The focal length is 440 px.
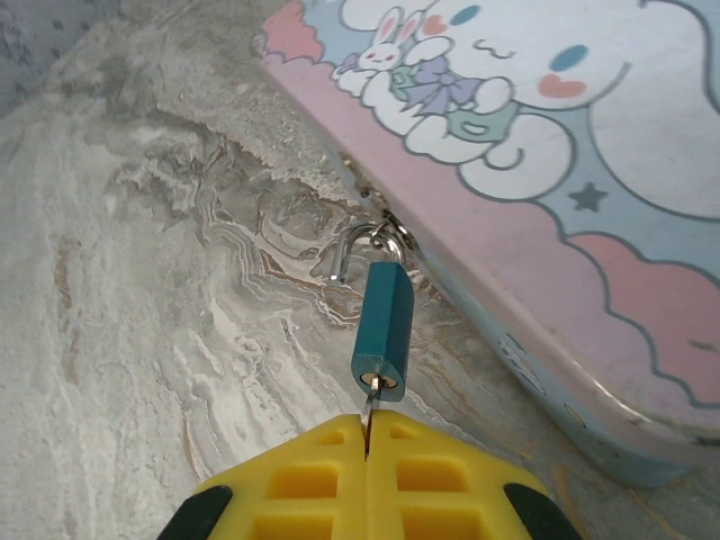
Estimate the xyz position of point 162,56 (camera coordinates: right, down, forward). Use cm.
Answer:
(-17.6, -18.9, 38.4)

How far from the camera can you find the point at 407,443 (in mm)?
77

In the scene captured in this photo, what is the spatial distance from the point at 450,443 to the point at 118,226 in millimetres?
258

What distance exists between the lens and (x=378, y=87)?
11.1cm

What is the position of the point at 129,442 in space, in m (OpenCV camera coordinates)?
(-0.095, 0.071, 0.179)

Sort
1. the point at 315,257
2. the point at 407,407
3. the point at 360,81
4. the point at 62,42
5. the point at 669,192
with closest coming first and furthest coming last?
the point at 669,192, the point at 360,81, the point at 407,407, the point at 315,257, the point at 62,42

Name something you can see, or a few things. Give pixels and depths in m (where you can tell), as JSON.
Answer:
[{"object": "thin metal key", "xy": [370, 407]}, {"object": "marbled tabletop", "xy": [168, 281], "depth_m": 0.222}, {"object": "pastel-blue cartoon tin", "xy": [540, 169], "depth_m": 0.080}]

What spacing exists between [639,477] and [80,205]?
1.116 ft

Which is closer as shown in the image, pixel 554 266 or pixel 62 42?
pixel 554 266

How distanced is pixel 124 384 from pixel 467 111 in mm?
187

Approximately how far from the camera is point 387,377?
0.316 ft

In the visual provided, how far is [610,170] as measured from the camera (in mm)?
74

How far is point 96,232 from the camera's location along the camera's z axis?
275 mm

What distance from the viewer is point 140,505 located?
0.532 feet

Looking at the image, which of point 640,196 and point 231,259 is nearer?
point 640,196

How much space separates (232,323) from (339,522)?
0.478 ft

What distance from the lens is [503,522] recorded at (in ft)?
0.180

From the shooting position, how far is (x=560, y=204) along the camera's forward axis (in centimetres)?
7.5
